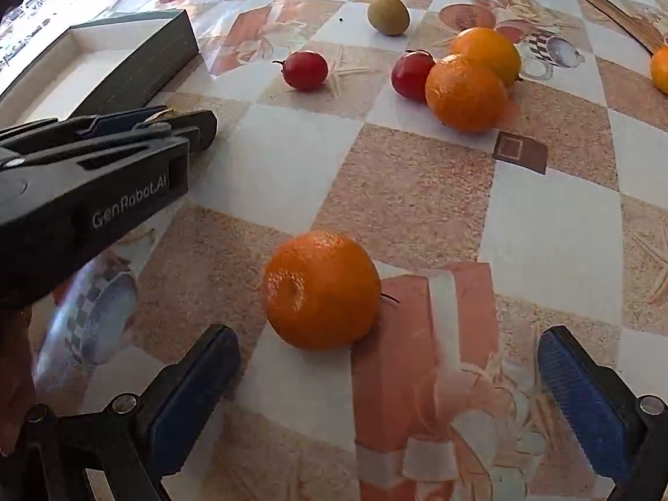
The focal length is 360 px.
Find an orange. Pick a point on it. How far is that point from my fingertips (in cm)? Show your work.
Where the fingertips would meet: pixel (389, 322), depth ~ 12.9 cm
Orange: pixel (322, 289), depth ~ 9.3 cm
Ahead = object depth - fingertip depth = 9.3 - 12.9 = -3.6 cm
Right of the fingertips ~ -1.8 cm
Down from the fingertips ~ -1.9 cm
Total distance = sqrt(ahead**2 + right**2 + down**2) = sqrt((-3.6)**2 + (-1.8)**2 + (-1.9)**2) = 4.5 cm
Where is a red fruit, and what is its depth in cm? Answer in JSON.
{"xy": [410, 72], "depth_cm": 16.1}
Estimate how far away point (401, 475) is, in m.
0.092
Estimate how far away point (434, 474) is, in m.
0.092
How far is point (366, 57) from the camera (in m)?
0.197
